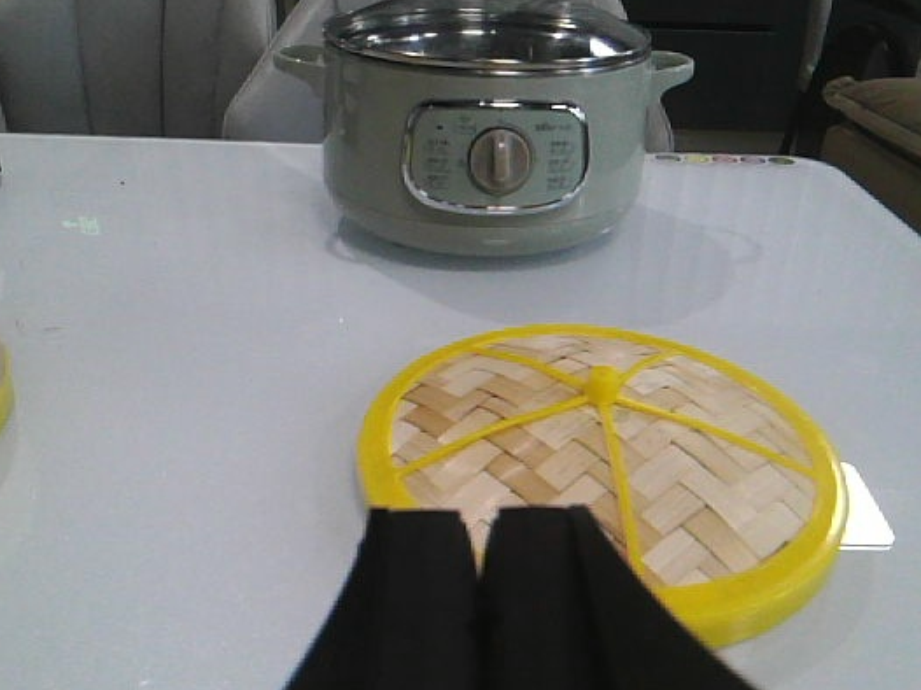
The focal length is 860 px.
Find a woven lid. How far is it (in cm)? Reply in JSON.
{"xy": [711, 482], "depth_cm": 35.7}
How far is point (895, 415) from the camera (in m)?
0.46
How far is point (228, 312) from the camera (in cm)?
54.0
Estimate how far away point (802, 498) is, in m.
0.36
